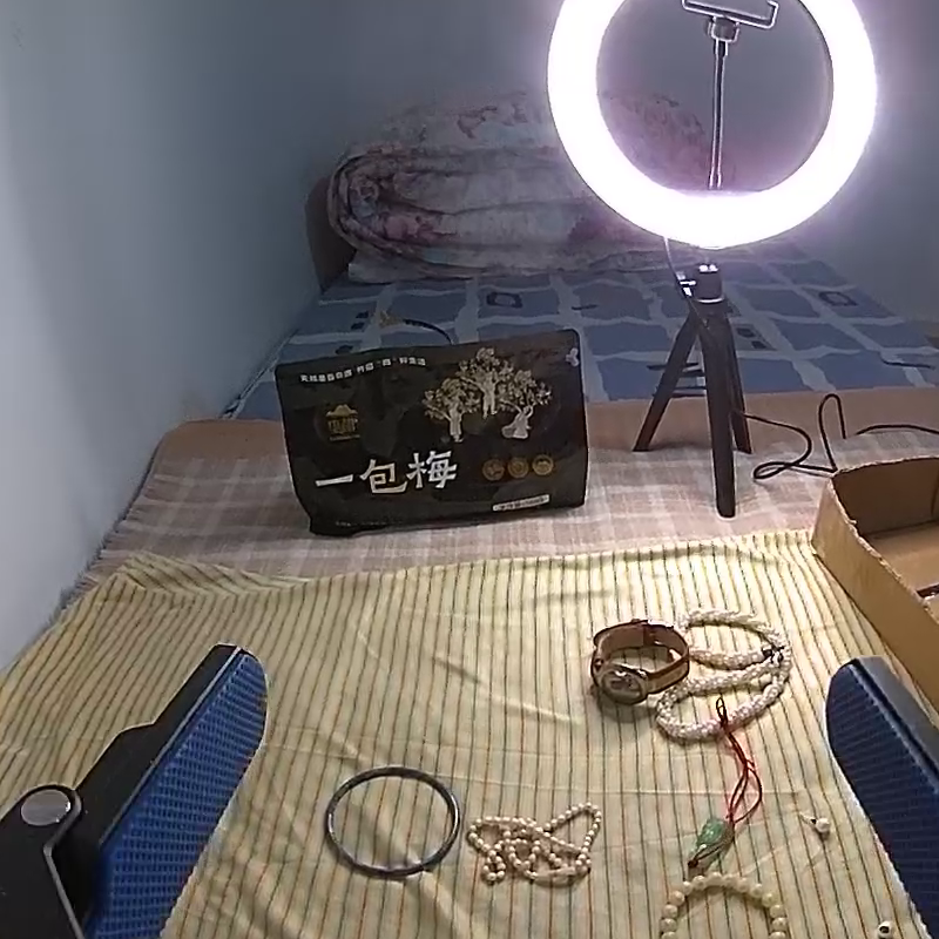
Give me the width of the black bag, please. approximately 14.2 centimetres
Could you tell me how far apart the black bag @ (479, 429) and the tripod @ (708, 317) really are? approximately 20.7 centimetres
What length does the black bag have? approximately 23.5 centimetres
Find the depth of the black bag. approximately 56.5 centimetres
